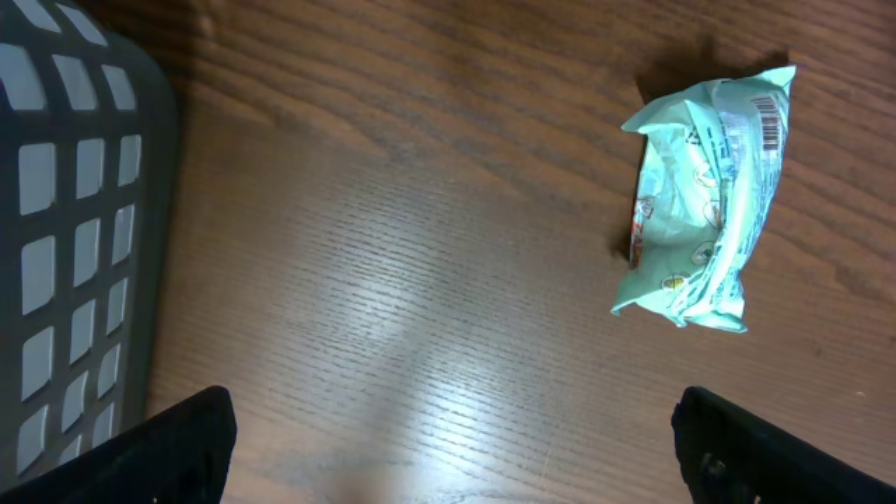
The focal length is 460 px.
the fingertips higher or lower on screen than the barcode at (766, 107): Lower
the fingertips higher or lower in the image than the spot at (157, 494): Higher
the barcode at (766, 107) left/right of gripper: Right
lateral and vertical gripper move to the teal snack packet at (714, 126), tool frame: Right: 107 millimetres, up: 38 millimetres
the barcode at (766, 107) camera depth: 190 millimetres
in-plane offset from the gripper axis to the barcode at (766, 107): Right: 134 millimetres, up: 44 millimetres
